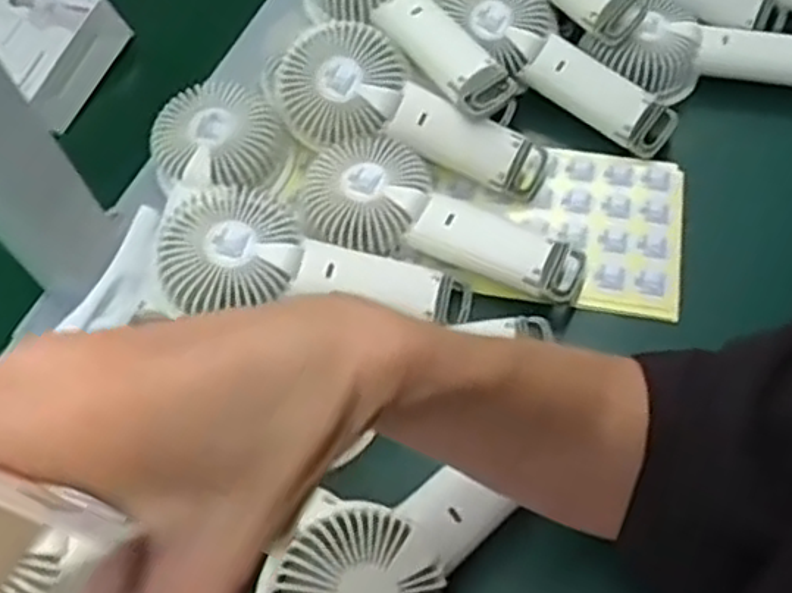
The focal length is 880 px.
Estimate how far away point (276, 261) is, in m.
0.51
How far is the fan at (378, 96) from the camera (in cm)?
58.6
